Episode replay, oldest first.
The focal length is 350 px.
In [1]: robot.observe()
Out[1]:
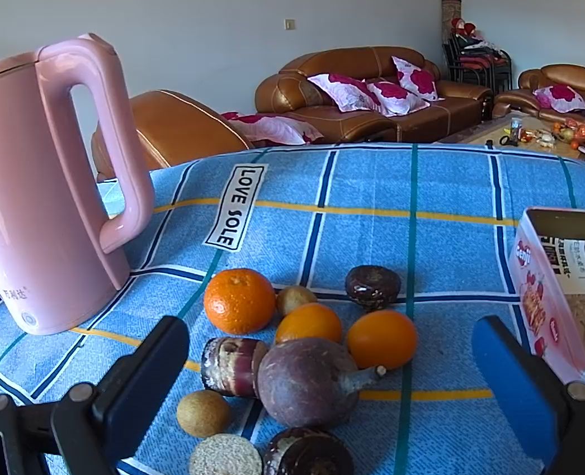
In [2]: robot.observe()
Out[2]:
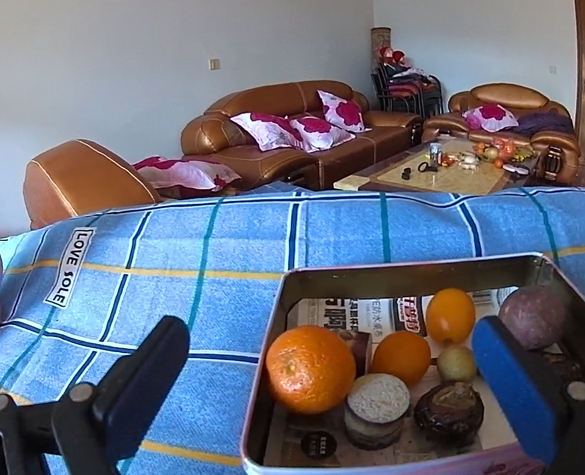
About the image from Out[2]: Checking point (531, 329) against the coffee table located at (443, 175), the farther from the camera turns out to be the coffee table located at (443, 175).
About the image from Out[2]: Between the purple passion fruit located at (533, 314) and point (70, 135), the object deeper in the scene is point (70, 135).
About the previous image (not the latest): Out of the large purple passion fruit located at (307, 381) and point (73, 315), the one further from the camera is point (73, 315).
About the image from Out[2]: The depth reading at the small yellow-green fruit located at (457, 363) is 17.3 centimetres.
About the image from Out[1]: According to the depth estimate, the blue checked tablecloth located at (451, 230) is 25.8 centimetres from the camera.
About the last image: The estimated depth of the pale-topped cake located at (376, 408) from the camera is 14.7 centimetres.
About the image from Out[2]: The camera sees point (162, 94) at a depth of 218.3 centimetres.
